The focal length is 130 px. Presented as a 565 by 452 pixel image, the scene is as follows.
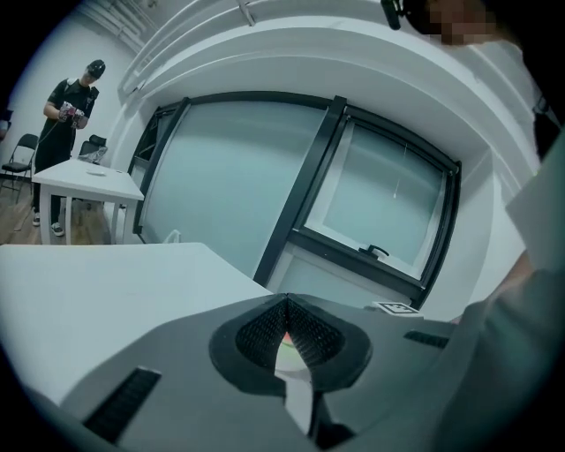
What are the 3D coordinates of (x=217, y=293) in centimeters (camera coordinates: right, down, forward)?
(-15.3, 15.5, 26.7)

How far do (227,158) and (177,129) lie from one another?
98.1cm

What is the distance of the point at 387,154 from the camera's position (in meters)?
0.603

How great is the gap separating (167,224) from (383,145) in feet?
5.898

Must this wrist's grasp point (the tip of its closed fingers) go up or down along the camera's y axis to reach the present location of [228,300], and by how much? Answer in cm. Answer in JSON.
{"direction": "down", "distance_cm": 11.4}

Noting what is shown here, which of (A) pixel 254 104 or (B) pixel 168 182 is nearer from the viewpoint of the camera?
(A) pixel 254 104

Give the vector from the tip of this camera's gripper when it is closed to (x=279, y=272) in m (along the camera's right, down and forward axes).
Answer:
(-0.036, 0.215, 0.637)

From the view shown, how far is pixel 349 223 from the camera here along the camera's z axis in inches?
26.46

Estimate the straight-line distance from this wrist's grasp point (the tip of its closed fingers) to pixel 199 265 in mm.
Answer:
338

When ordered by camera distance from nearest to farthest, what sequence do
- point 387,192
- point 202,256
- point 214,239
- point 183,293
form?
point 183,293
point 202,256
point 387,192
point 214,239

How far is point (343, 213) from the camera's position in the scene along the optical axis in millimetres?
678

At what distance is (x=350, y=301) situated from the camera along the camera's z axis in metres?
0.658

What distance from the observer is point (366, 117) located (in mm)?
563

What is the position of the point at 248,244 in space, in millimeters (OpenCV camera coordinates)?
(-221, 116, 802)

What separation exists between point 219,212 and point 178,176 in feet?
2.077

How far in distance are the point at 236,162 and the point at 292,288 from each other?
34.82 inches

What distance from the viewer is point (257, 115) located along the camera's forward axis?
31.25 inches

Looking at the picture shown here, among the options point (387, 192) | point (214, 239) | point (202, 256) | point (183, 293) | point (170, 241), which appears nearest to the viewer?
point (183, 293)

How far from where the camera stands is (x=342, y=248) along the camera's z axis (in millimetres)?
620

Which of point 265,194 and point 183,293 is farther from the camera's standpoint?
point 265,194

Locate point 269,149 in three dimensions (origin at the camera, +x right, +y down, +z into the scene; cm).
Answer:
(-9.2, -48.4, 76.9)

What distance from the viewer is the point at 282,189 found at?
74.7cm

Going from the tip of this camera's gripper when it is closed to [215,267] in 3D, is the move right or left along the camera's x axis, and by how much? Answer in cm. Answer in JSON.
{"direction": "left", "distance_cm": 21.5}

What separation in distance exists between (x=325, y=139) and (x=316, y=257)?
24.89 inches

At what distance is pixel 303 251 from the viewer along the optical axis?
709 mm

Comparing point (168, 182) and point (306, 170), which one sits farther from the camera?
point (168, 182)

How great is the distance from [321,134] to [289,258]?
69.9 centimetres
